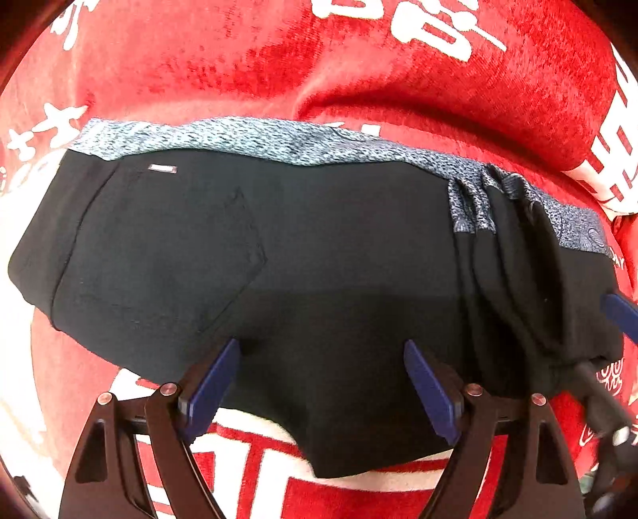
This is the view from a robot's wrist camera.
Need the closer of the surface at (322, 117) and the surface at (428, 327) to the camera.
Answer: the surface at (428, 327)
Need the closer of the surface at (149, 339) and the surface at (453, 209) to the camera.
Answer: the surface at (149, 339)
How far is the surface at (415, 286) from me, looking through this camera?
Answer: Approximately 12.0 centimetres.
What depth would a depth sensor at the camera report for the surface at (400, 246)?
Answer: It's about 12.7 centimetres away.
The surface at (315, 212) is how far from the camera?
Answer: Roughly 13.7 centimetres.
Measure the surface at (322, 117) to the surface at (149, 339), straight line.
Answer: Just about 23.2 centimetres.
